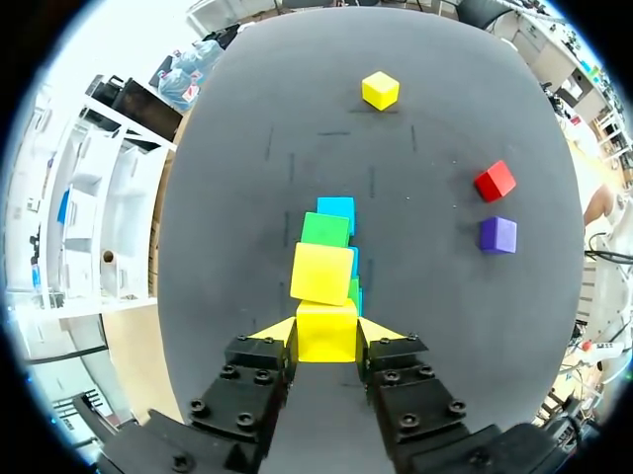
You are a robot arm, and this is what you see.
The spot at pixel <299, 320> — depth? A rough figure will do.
10 cm
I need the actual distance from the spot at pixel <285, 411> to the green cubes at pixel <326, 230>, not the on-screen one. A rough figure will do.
23 cm
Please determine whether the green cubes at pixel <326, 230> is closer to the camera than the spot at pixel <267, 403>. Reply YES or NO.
NO
